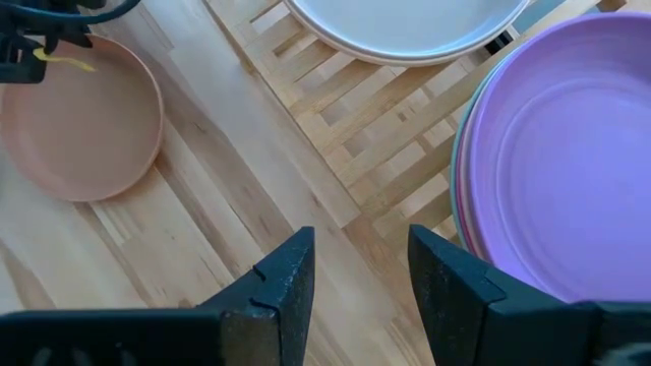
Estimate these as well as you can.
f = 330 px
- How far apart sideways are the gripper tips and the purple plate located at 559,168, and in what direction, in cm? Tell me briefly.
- Around 12.0 cm right.
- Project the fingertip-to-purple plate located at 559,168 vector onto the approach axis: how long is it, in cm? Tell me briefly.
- Around 8.1 cm to go.
